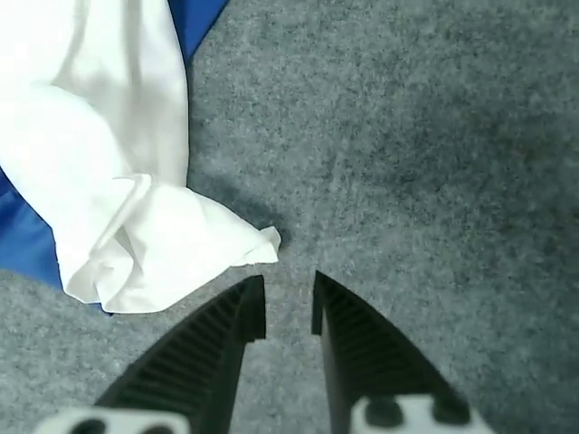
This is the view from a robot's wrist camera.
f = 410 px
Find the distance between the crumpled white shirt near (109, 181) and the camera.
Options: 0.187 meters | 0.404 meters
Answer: 0.187 meters
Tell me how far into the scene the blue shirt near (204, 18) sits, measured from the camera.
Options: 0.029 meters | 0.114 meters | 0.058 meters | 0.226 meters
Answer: 0.226 meters
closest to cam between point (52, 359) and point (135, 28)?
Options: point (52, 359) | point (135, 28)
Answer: point (135, 28)
